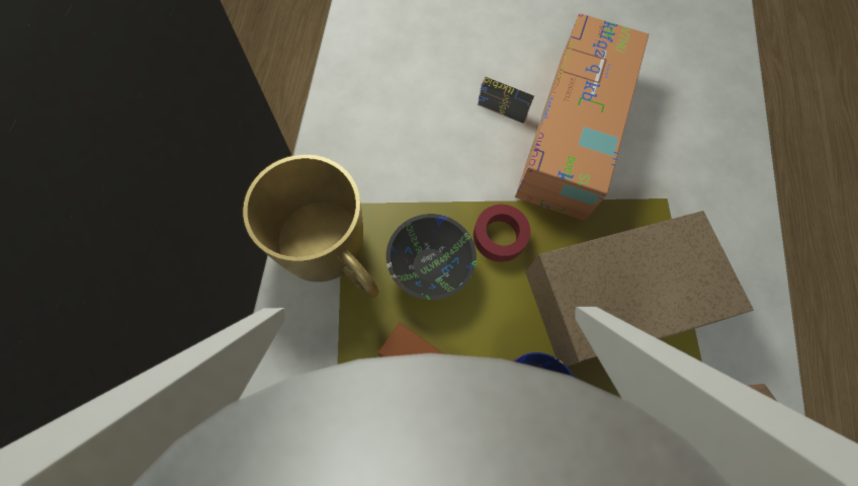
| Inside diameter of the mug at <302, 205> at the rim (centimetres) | 8.6 |
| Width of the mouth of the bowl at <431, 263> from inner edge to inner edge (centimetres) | 7.3 |
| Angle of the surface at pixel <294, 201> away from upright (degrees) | 6 |
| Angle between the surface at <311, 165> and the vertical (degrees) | 2 |
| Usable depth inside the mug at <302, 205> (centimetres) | 7.7 |
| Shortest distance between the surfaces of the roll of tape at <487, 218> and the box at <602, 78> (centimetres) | 1.9 |
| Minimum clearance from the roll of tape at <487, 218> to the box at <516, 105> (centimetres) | 10.7 |
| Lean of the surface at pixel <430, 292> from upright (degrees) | 36 |
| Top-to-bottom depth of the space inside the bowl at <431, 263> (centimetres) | 2.8 |
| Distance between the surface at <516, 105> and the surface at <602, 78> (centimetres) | 8.5 |
